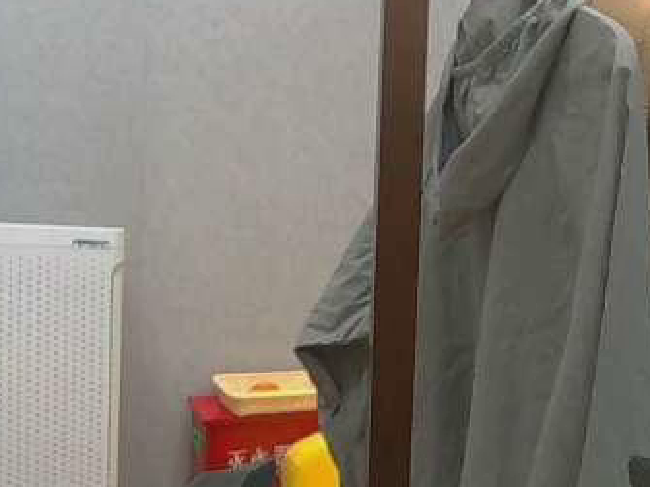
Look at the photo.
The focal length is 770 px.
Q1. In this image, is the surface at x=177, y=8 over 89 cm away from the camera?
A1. Yes.

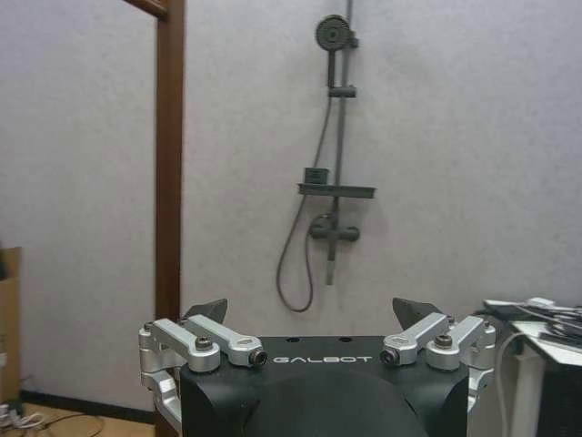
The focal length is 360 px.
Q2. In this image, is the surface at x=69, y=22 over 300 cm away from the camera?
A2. No.

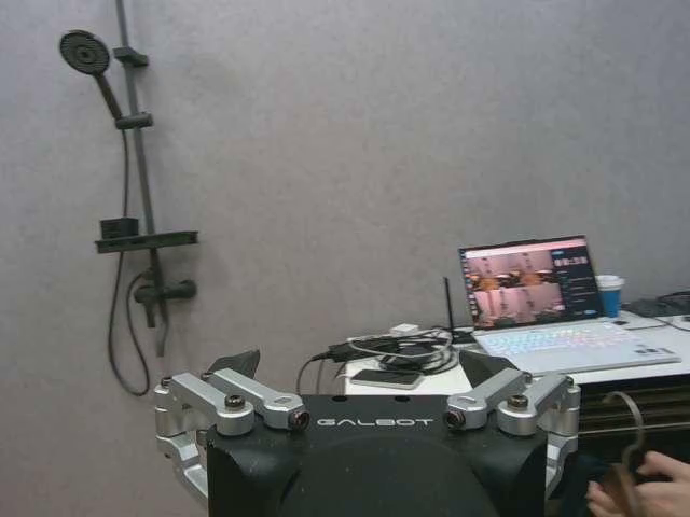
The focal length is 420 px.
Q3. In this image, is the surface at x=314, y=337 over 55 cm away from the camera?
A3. Yes.

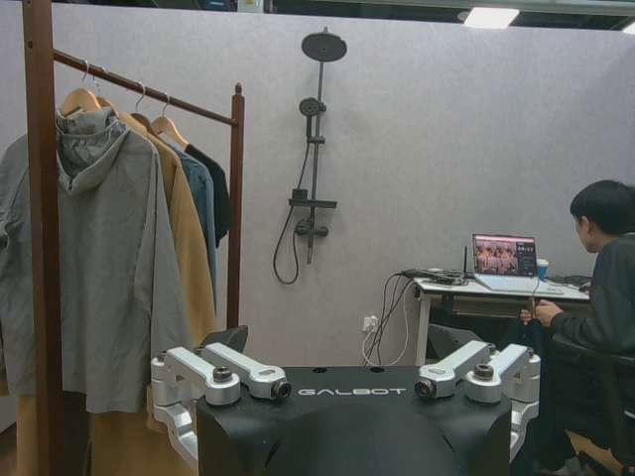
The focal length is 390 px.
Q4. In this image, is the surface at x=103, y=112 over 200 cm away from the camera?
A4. No.

